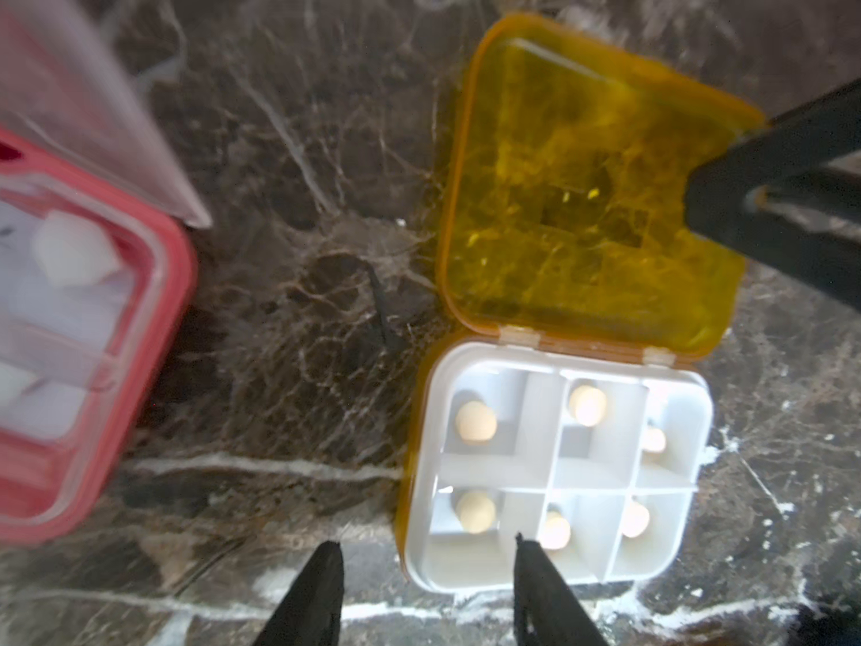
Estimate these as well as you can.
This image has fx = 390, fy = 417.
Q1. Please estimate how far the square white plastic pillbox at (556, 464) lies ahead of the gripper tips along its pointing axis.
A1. Approx. 17 millimetres

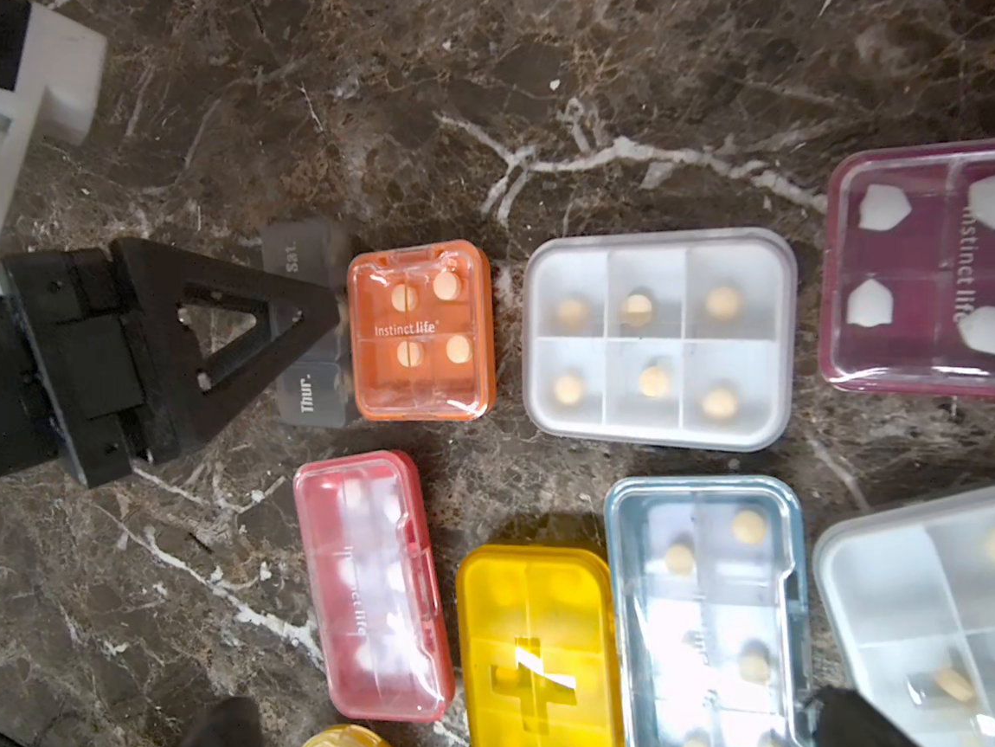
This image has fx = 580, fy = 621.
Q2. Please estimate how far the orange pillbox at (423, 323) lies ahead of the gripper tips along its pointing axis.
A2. Approx. 174 millimetres

